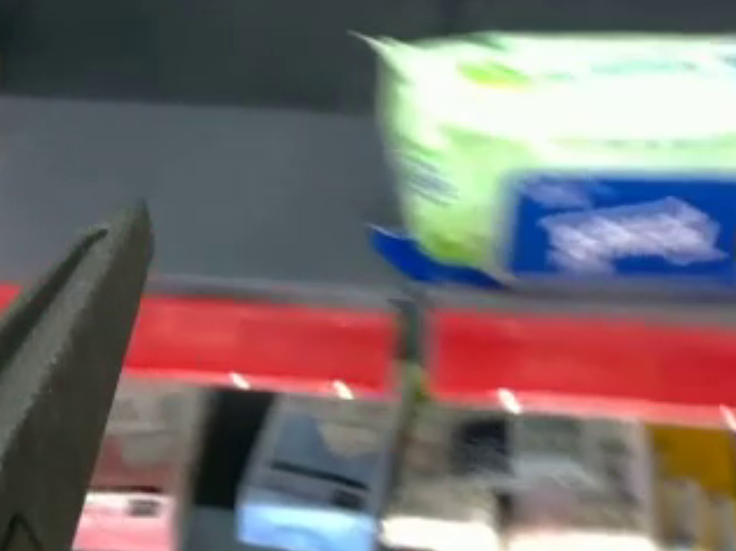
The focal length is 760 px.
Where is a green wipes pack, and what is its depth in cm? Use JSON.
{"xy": [582, 145], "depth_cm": 26.5}
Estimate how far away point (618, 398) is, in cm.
33.3
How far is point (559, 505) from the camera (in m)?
0.69
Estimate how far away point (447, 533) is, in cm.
69.0
